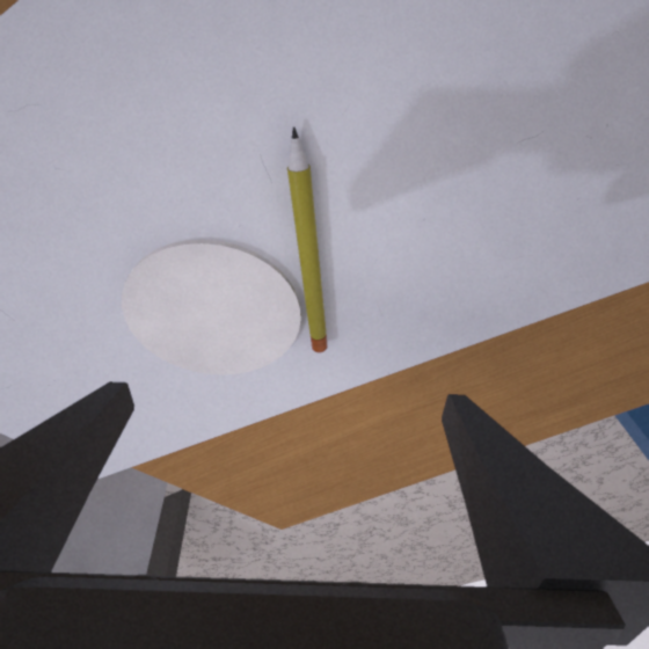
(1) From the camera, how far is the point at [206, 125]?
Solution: Approximately 15.1 cm
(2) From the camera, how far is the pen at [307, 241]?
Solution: Approximately 17.9 cm
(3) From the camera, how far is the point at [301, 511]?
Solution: Approximately 42.1 cm
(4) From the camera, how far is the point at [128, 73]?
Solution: Approximately 13.8 cm
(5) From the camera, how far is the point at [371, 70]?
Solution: Approximately 14.3 cm
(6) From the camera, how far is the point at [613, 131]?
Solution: Approximately 16.5 cm
